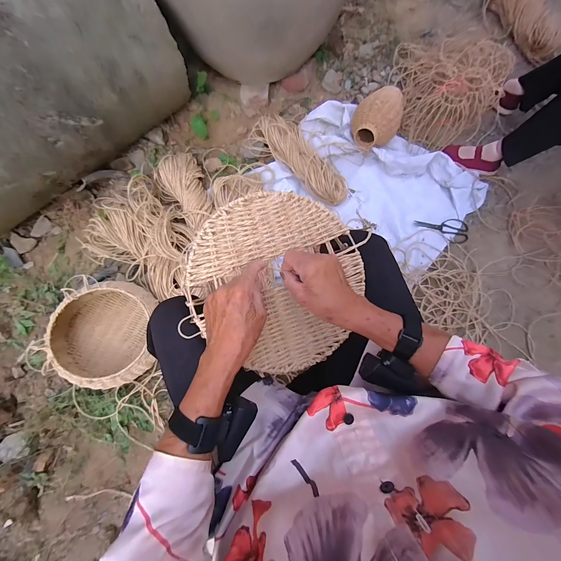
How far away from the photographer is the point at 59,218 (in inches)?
39.77

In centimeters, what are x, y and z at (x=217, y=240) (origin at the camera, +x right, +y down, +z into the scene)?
(-9.6, -6.1, 39.5)

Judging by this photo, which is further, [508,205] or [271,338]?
[508,205]

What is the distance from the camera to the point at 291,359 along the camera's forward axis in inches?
16.37

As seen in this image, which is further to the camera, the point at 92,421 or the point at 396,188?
the point at 396,188

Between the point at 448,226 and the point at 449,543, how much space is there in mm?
1077

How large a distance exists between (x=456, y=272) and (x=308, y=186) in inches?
24.32

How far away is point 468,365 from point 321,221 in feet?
0.909

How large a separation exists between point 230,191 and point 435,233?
2.607 feet

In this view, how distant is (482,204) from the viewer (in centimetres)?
103.1

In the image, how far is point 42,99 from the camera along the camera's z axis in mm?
697

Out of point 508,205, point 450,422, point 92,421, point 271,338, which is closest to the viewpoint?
point 450,422

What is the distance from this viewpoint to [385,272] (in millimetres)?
462

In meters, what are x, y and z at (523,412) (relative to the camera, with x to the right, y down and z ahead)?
(0.240, 0.130, 0.256)

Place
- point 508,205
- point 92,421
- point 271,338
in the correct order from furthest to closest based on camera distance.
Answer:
1. point 508,205
2. point 92,421
3. point 271,338

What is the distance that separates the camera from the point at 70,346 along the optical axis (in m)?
0.803

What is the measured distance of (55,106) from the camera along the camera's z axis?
0.723 m

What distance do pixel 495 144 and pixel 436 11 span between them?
1000mm

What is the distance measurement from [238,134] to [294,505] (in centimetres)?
124.9

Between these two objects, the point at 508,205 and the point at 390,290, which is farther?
the point at 508,205

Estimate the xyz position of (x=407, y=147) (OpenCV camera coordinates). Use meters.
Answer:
(0.554, -0.580, 1.137)

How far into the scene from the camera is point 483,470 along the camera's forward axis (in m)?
0.205

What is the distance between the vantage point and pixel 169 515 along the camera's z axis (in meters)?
0.249
